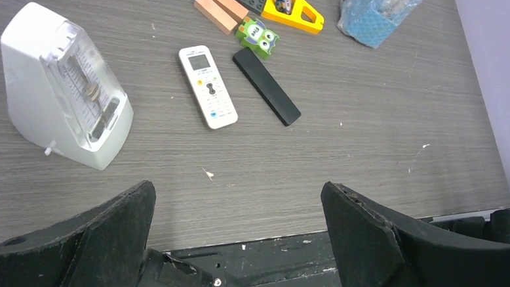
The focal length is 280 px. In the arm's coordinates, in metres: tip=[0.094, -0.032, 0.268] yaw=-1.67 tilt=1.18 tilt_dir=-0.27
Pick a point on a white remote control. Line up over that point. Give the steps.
White remote control: pixel (197, 62)
Spot straight below the gripper: (172, 213)
Offset right in the image ≈ 0.017 m
Offset up in the image ≈ 0.222 m
Image right, in the arm's axes = (cos(yaw), sin(yaw)) = (cos(-1.67), sin(-1.67)) = (-0.099, -0.995)
Image up, in the arm's axes = (-sin(yaw), cos(yaw)) = (0.995, -0.099)
Move = offset right × image right + offset up × image up = 0.017 × (-0.099, -0.995) + 0.222 × (0.995, -0.099) = (0.219, -0.039) m
New position = tip + move = (0.094, -0.032) + (0.219, -0.039) = (0.313, -0.071) m
Length of the move = √(0.219² + (-0.039)²) = 0.222 m
Lined up before moving (within 0.02 m)? 0.222 ≥ 0.02, so no
